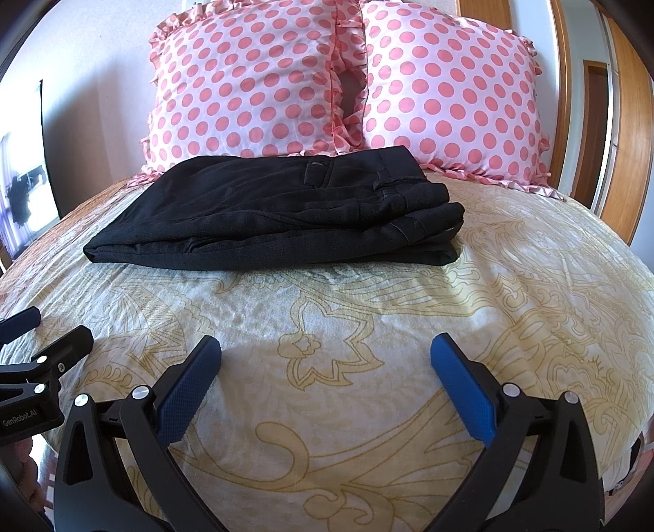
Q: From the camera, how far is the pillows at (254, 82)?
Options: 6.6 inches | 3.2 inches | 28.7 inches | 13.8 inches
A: 13.8 inches
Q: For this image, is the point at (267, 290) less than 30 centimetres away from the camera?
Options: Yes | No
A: Yes
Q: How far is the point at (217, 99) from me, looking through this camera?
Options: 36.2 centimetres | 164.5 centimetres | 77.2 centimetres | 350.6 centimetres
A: 36.2 centimetres
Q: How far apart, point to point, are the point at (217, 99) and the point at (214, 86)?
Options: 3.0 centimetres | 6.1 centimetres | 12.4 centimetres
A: 3.0 centimetres
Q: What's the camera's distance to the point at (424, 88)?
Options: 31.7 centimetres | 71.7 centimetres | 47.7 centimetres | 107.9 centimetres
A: 31.7 centimetres
